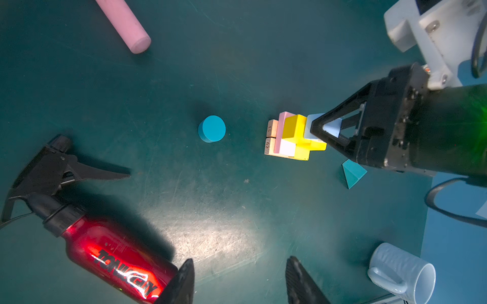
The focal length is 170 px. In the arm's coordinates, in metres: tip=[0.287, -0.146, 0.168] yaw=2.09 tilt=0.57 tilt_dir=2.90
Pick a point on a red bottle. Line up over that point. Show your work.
Red bottle: at (102, 249)
Going straight down, the gripper lands at: (192, 200)
Gap right in the picture ≈ -0.093 m
Gap up in the picture ≈ -0.026 m
Picture right, in the arm's axes = (cos(yaw), sin(yaw)) = (cos(2.09), sin(2.09)) = (-0.496, 0.868)
Picture up, in the arm's axes = (-sin(yaw), cos(yaw)) = (-0.868, -0.496)
Move = gap right × picture right + gap up × picture up = -0.093 × (-0.496, 0.868) + (-0.026) × (-0.868, -0.496) = (0.069, -0.068) m
Target = tip + move = (0.287, -0.146) + (0.069, -0.068) = (0.356, -0.214) m
Length of the move = √(0.069² + (-0.068)²) = 0.097 m
Lined up to begin with (within 0.02 m)? 0.097 ≥ 0.02, so no
